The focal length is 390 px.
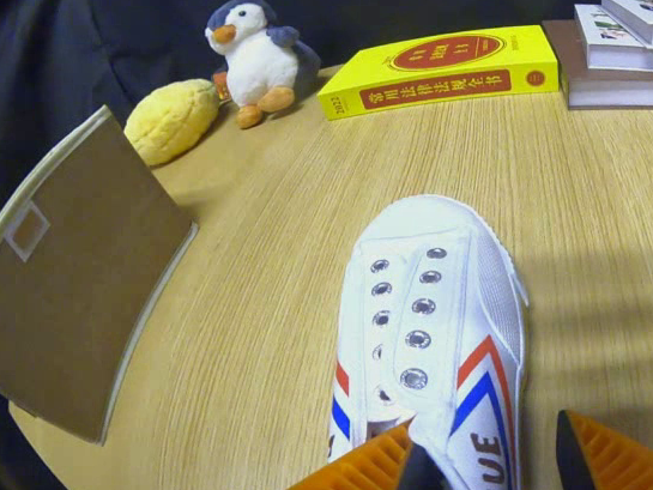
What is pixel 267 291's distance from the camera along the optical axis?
0.274 m

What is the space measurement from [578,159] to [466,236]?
0.508 feet

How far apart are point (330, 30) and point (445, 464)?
30.53 inches

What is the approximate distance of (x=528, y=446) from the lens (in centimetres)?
12.7

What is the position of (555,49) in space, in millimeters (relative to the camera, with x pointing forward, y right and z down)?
(307, 208, -239)

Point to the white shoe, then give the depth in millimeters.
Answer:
(433, 342), 127 millimeters

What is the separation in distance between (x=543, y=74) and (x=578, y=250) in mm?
236

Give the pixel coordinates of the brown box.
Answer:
(68, 292)

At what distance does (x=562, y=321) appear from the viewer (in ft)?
0.520

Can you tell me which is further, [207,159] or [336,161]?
[207,159]

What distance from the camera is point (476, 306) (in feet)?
0.433

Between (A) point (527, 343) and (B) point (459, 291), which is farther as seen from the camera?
(A) point (527, 343)

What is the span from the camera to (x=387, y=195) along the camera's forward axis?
29.1 centimetres

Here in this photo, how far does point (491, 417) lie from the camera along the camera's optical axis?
10.7 cm

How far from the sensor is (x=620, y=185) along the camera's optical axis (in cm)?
19.8

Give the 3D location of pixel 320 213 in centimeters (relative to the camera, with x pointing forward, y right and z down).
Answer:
(31.1, -0.5, -2.8)

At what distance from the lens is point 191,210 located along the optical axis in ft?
1.425

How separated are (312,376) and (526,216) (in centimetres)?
16.7

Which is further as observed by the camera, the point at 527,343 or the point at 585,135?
the point at 585,135
